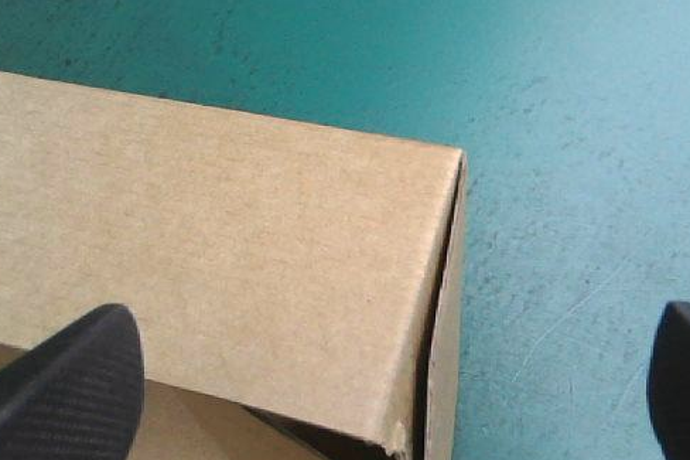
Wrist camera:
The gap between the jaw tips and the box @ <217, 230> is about 8cm.
